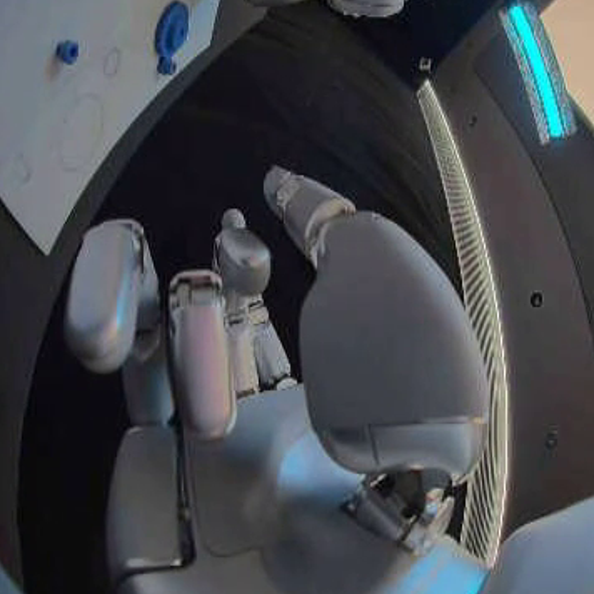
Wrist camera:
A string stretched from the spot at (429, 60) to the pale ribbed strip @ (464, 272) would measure 2.2 m.
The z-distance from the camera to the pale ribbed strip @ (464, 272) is 1.2 m.
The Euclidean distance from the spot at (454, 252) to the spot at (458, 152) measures 0.7 m.
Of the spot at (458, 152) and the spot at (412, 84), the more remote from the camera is the spot at (412, 84).
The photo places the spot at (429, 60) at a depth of 1.7 m.
